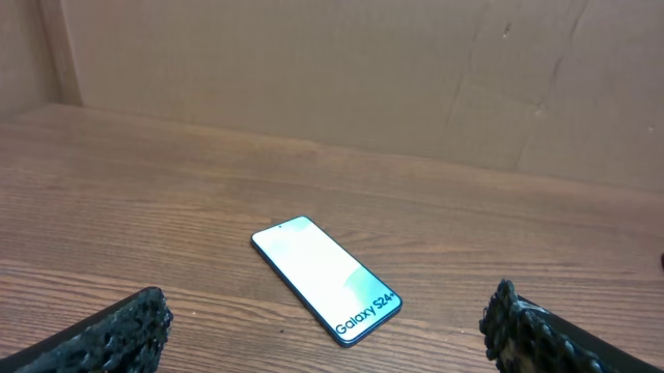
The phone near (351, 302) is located 21.7 centimetres from the end effector's fingertips.
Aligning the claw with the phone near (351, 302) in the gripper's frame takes 1.7 centimetres right and 15.2 centimetres down.
